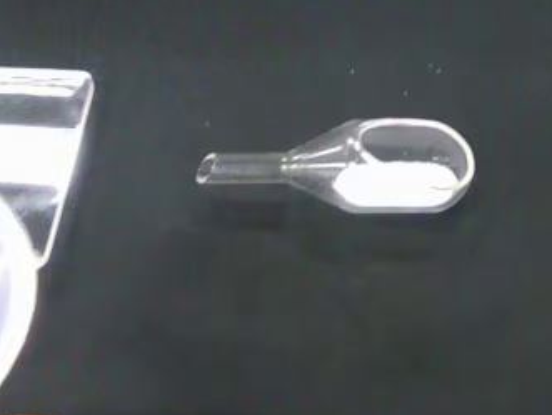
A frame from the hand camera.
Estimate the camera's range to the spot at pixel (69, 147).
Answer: about 42.7cm
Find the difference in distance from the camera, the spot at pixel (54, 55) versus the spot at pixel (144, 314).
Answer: about 7.8cm
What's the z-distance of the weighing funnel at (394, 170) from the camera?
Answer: about 39.1cm
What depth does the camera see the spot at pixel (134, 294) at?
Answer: about 38.5cm
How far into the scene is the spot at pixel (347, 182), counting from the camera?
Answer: about 39.1cm
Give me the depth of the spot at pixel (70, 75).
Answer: about 45.0cm
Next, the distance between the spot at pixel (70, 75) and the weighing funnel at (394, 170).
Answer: about 15.2cm
